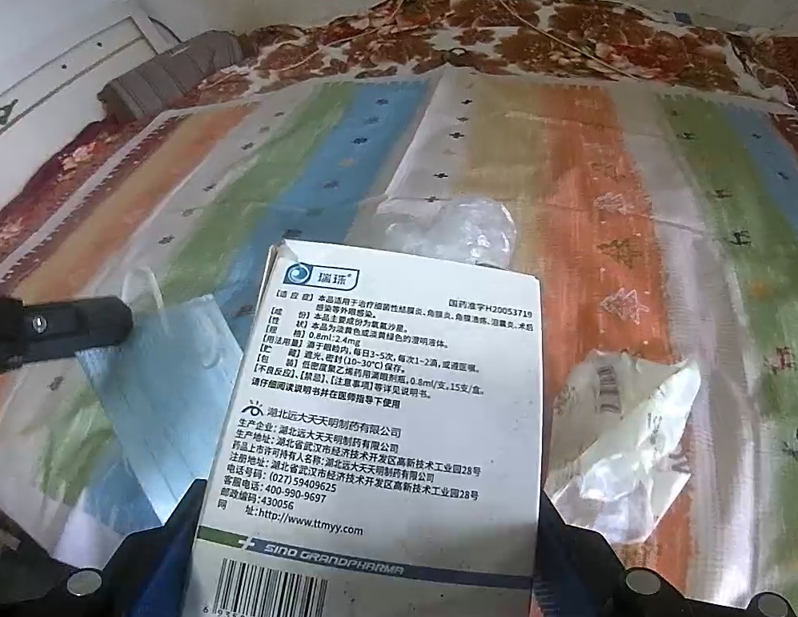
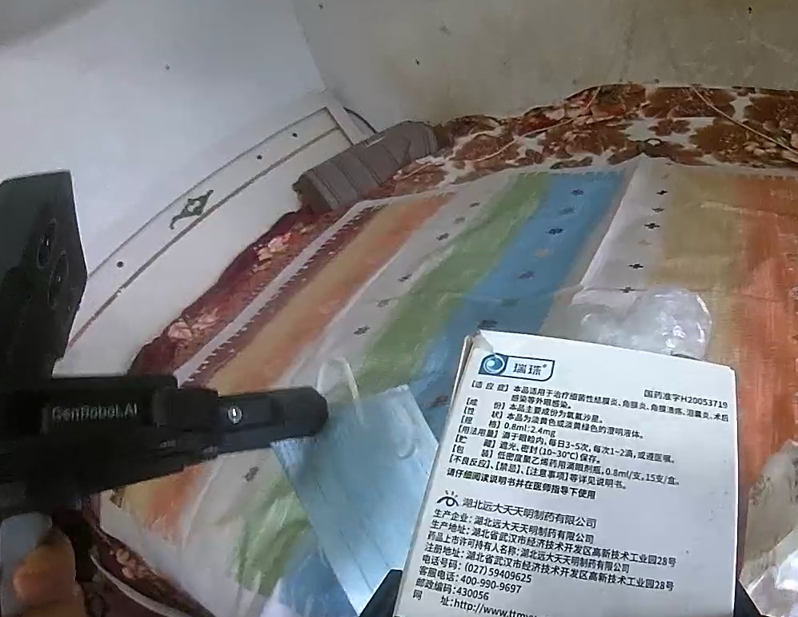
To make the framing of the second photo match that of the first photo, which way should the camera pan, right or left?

Right.

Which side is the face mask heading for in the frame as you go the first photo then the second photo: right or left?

Right.

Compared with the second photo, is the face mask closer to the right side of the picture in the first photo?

No.

